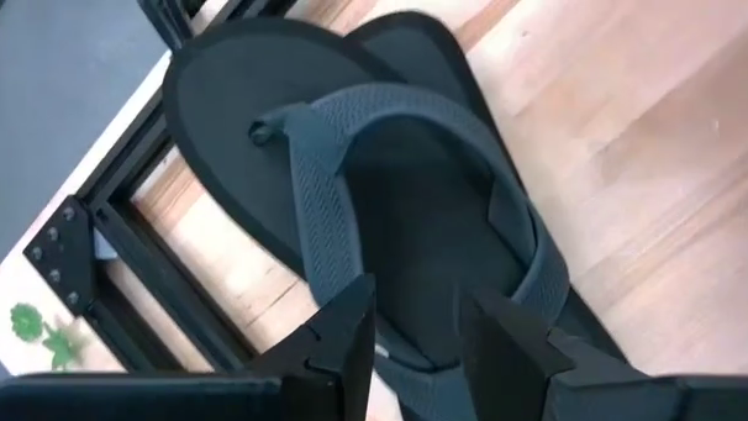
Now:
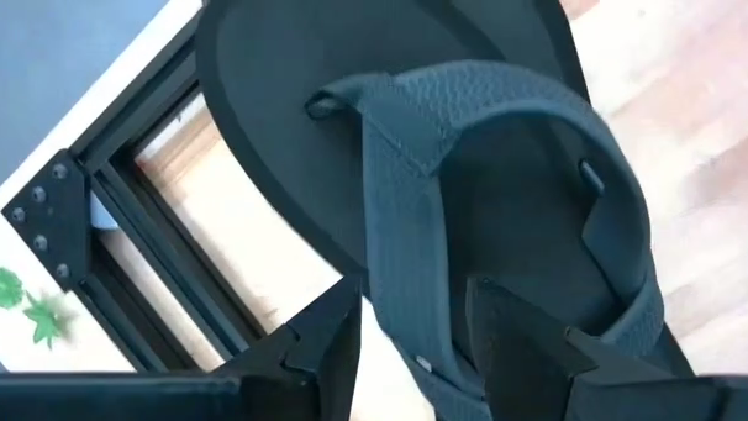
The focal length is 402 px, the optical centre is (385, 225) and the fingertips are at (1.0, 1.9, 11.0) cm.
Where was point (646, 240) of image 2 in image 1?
[524, 210]
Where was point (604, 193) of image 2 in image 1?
[493, 178]
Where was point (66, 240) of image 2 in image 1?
[75, 271]
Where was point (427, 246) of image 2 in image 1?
[342, 231]
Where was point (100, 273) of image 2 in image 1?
[105, 299]
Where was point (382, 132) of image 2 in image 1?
[302, 147]
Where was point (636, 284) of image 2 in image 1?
[531, 250]
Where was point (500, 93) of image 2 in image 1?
[377, 104]
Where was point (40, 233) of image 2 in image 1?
[53, 268]
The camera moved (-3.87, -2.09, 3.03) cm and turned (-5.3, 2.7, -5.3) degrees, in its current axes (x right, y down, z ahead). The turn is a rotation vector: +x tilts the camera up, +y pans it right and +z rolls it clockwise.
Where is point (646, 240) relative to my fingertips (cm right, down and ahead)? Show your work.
Match in image 1: (524, 210)
Lens distortion: small
With the camera's turn undone = (524, 210) rotated by (5.3, -2.7, 5.3) degrees = (506, 185)
Disparity in x = 506 - 646 = -140 px
Pixels from centre = 506 - 385 = 121 px
Depth = (focal length * move right - pixels from centre * move ahead) / disparity = (402 * (-3.87) - 121 * 3.03) / (-140) = (-1555.74 - 366.63) / (-140) = -1922.37 / (-140) = 13.7 cm
Right of the camera = (x - centre x) * depth / focal length = (646 - 385) * 13.7 / 402 = 8.9 cm
Down from the camera = (y - centre y) * depth / focal length = (240 - 225) * 13.7 / 402 = 0.5 cm
Offset = (right, down, depth) - fingertips = (8.9, 0.5, 13.7) - (1.0, 1.9, 11.0) = (7.9, -1.4, 2.7) cm
Would the fingertips close on that exact spot? no
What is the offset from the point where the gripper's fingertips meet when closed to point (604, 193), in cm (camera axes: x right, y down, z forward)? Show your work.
Match in image 1: (493, 178)
Lens distortion: small
With the camera's turn undone = (493, 178) rotated by (5.3, -2.7, 5.3) degrees = (480, 150)
Disparity in x = 480 - 604 = -124 px
Pixels from centre = 480 - 385 = 95 px
Depth = (focal length * move right - pixels from centre * move ahead) / disparity = (402 * (-3.87) - 95 * 3.03) / (-124) = (-1555.74 - 287.85) / (-124) = -1843.59 / (-124) = 14.9 cm
Right of the camera = (x - centre x) * depth / focal length = (604 - 385) * 14.9 / 402 = 8.1 cm
Down from the camera = (y - centre y) * depth / focal length = (193 - 225) * 14.9 / 402 = -1.2 cm
Offset = (right, down, depth) - fingertips = (8.1, -1.2, 14.9) - (1.0, 1.9, 11.0) = (7.1, -3.1, 3.9) cm
Would the fingertips close on that exact spot? no
